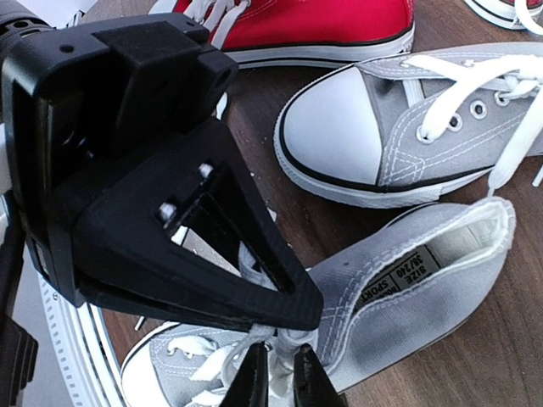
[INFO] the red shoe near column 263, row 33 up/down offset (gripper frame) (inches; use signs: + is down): -5
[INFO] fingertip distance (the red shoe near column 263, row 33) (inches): 8
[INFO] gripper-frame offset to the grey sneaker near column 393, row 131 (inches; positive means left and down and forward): [-2, -3, 2]
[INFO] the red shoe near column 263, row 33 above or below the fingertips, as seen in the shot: above
